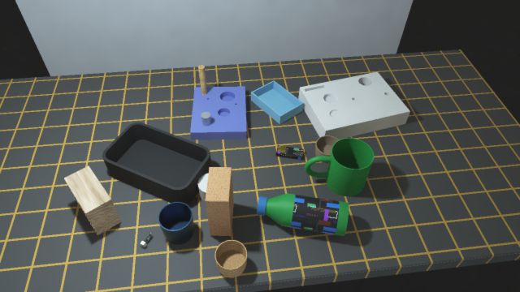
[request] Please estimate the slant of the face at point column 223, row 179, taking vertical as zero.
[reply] 90°
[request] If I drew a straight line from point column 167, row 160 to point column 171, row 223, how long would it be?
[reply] 13.7 cm
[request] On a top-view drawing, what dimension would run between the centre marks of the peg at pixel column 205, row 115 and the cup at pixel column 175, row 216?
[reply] 23.3 cm
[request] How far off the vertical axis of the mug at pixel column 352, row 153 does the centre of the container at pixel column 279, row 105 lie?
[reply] 23.3 cm
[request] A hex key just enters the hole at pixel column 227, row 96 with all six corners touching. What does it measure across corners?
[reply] 3.2 cm
